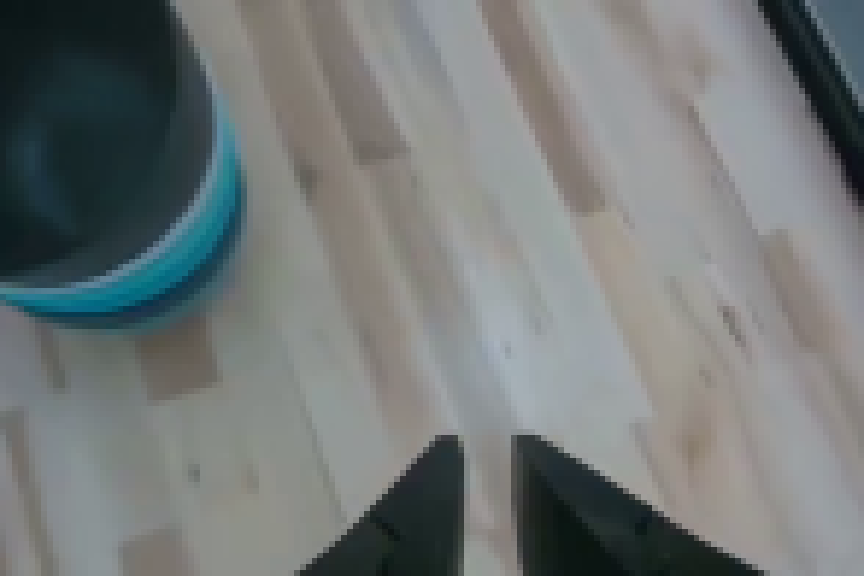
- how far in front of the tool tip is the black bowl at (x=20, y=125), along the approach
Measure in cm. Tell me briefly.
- Something like 24.3 centimetres.
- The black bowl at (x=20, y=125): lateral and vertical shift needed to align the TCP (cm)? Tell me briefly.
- 22.1 centimetres left and 5.1 centimetres up.
